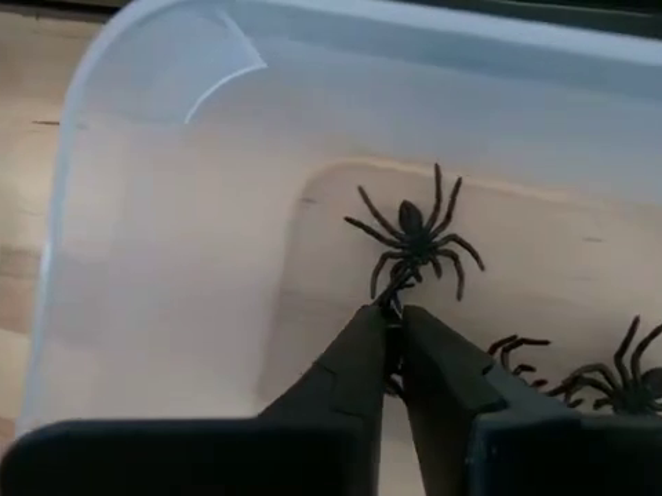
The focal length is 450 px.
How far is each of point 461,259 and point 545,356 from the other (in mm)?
30

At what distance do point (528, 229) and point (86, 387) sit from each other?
0.440 ft

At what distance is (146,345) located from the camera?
132mm

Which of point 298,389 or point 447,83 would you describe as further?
point 447,83

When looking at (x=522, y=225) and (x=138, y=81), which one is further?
(x=138, y=81)

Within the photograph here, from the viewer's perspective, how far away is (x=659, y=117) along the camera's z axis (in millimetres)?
96

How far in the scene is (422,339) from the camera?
0.276ft

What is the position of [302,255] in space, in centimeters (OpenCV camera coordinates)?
(-0.7, 0.2, 11.9)

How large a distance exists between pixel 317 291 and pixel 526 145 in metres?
0.063

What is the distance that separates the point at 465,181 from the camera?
0.107m

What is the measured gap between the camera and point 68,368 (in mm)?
139

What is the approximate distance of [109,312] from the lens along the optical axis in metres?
0.135

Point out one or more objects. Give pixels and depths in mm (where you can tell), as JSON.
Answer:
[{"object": "black spider", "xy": [414, 237], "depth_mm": 110}, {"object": "clear bin", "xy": [153, 164]}]

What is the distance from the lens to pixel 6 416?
14.6 centimetres

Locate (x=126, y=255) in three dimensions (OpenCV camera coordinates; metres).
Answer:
(-0.059, 0.002, 0.132)

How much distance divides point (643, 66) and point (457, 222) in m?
0.052

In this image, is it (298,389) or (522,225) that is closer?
(298,389)

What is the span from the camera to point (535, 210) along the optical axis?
0.340 feet
